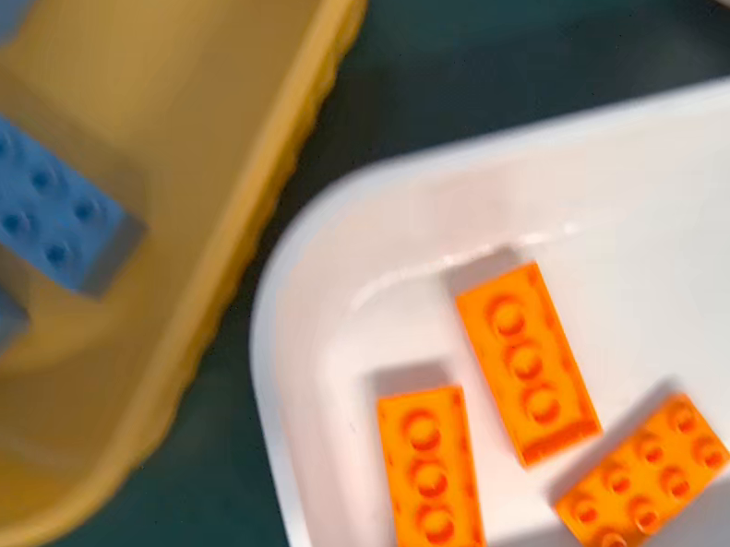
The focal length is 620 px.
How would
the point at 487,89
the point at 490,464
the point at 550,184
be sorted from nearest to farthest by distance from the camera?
the point at 550,184
the point at 490,464
the point at 487,89

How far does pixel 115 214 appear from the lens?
223mm

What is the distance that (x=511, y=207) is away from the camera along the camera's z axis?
0.207 meters

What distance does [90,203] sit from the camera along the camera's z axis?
22.1cm

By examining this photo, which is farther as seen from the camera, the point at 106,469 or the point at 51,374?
the point at 51,374

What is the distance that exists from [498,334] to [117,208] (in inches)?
5.29

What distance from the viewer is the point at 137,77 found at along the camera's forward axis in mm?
246

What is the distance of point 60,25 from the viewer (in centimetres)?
25.0

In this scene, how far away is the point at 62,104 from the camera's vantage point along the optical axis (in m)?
0.246

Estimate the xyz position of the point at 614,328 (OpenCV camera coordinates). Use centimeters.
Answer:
(9.7, 2.1, 23.1)

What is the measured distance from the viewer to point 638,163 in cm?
19.4

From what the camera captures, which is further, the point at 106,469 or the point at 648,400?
the point at 648,400

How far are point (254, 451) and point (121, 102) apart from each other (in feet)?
0.406

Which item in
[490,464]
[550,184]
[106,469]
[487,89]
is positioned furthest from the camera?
[487,89]

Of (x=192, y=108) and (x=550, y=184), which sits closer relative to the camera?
(x=550, y=184)

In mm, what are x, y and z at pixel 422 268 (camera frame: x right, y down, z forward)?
(22, 1, 229)

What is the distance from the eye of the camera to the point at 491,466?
8.83 inches

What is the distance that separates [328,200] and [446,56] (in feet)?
0.322

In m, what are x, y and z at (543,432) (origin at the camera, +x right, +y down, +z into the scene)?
(0.066, 0.055, 0.217)

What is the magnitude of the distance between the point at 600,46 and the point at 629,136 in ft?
0.260

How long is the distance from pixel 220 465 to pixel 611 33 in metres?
0.210

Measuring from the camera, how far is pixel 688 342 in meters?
0.229
